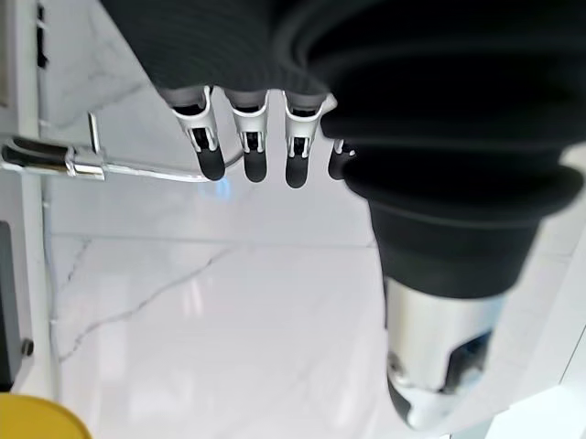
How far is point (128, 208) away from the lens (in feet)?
1.623

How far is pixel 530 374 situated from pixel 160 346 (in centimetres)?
143.5

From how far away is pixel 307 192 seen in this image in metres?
0.617

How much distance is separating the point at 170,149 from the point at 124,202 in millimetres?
122

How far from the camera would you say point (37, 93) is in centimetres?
39.9

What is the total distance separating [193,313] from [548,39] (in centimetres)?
64.4

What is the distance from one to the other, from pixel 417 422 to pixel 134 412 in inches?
29.05

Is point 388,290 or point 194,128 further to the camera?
point 194,128

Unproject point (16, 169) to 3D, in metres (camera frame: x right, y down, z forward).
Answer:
(-0.322, -0.078, 0.322)

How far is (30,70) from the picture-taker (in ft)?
1.231

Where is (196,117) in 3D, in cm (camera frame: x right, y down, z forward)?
(-4.3, -5.1, 12.1)

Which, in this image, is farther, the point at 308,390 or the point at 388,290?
the point at 308,390

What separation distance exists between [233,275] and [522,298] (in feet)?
3.288

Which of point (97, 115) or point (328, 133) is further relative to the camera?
point (97, 115)

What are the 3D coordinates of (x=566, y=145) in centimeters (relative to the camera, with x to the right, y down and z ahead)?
(3.9, -1.3, 4.1)

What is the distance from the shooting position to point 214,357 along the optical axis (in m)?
0.649

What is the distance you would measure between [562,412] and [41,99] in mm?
2071

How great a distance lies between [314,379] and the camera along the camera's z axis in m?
0.795

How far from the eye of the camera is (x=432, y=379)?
0.062 m

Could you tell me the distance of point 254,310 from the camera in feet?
2.147

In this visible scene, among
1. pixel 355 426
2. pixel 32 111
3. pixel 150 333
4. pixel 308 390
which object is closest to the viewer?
pixel 32 111

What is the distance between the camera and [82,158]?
13.23 inches

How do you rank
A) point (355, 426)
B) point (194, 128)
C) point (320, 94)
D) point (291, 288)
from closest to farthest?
point (320, 94) → point (194, 128) → point (291, 288) → point (355, 426)
